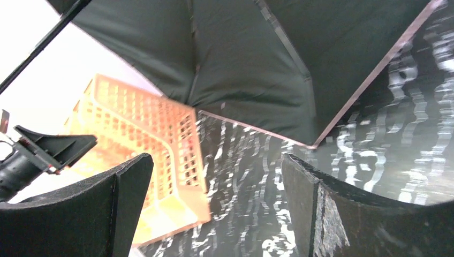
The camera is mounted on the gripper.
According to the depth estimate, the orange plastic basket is 507 mm from the camera.
